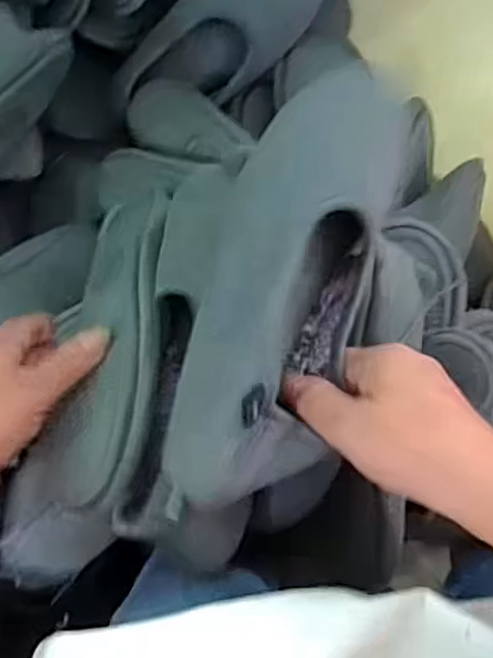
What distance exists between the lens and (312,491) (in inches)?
16.44

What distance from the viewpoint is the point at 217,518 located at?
396mm

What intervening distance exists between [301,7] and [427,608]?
0.521m

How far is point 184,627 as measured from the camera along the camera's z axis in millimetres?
309

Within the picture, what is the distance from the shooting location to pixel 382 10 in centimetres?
78.1

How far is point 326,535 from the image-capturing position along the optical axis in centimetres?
48.2

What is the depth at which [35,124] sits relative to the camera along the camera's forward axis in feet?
2.000

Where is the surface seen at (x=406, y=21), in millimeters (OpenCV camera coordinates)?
(174, -336, 776)

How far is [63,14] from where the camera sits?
64.5 cm

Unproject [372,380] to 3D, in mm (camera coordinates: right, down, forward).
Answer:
(61, 25, 344)

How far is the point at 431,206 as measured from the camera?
56.8 cm

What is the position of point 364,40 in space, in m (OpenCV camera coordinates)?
(0.131, -0.322, 0.791)

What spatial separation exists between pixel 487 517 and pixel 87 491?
8.39 inches

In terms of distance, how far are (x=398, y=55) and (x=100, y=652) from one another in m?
0.692

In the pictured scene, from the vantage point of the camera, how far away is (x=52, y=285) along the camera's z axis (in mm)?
605
